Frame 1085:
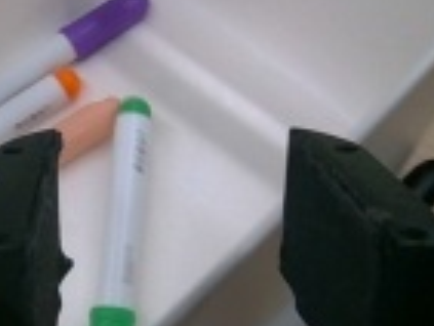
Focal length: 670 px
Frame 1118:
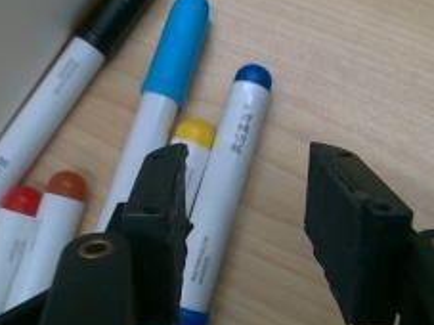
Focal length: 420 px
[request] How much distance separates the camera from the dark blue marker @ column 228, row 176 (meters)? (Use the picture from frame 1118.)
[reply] 0.145m
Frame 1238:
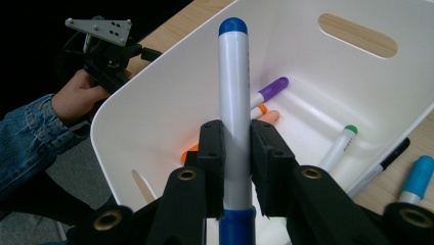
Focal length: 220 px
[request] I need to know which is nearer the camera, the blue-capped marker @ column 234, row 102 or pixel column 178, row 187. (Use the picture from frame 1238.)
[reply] pixel column 178, row 187
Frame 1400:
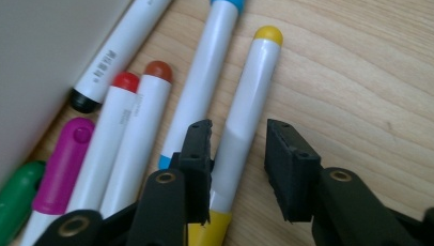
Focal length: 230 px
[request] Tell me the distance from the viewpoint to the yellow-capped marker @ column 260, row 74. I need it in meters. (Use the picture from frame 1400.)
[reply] 0.107m
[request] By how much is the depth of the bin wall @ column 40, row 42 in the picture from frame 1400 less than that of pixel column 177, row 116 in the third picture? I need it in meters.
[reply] 0.171m
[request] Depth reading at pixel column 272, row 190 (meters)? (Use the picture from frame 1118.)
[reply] 0.156m
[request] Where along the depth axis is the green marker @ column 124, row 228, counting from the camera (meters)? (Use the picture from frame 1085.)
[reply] 0.269m
